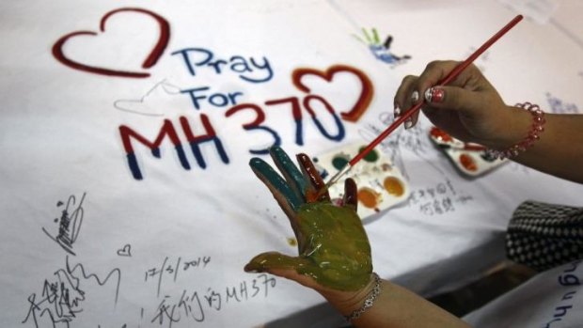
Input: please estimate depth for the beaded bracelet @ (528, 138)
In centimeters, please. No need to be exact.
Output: 72 centimeters from the camera.
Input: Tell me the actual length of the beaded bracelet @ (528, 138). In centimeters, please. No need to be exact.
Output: That's around 7 centimeters.
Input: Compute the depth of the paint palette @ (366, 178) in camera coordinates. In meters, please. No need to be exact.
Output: Looks like 0.79 meters.
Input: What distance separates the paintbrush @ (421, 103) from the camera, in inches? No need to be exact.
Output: I'd estimate 26 inches.
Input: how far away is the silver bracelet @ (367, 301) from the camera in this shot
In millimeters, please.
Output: 593 millimeters or so.
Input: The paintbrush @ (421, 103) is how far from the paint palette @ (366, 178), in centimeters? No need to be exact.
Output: Close to 15 centimeters.
